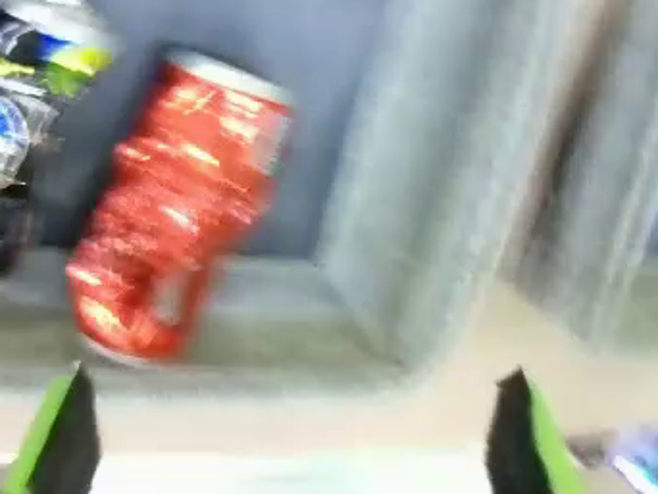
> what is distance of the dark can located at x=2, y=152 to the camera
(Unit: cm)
23.3 cm
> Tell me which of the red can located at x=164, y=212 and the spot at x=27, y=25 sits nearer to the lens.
the spot at x=27, y=25
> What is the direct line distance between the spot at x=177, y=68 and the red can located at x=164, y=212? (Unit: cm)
5.6 cm
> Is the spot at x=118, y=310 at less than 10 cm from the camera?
no
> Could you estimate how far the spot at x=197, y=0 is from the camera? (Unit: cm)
27.4 cm
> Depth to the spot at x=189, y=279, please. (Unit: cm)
28.4 cm
